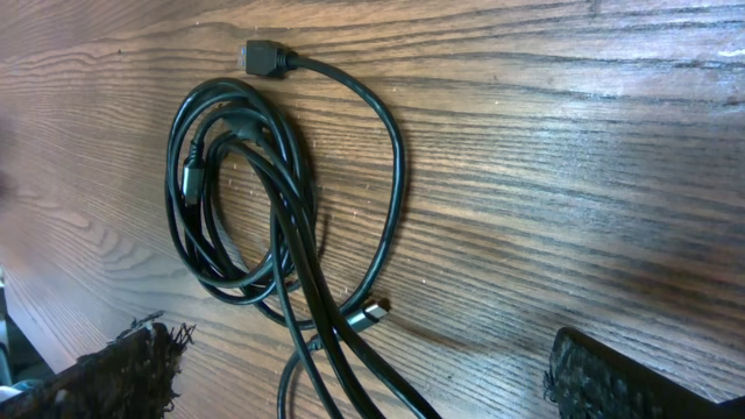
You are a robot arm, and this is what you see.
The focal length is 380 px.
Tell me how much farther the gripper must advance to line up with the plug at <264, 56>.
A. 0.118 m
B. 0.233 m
A.
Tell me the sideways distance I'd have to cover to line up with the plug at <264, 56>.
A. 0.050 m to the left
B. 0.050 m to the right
A.
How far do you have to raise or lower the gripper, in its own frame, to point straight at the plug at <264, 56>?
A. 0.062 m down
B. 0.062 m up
B.
